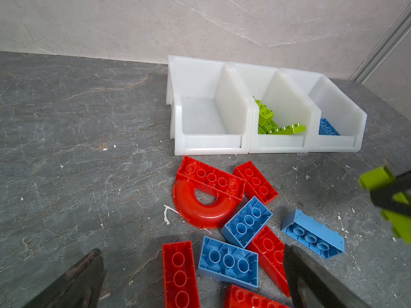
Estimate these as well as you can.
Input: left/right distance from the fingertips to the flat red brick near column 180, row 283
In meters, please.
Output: 0.014 m to the left.
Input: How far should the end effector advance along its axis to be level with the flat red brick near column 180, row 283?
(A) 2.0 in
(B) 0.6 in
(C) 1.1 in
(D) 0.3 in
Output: A
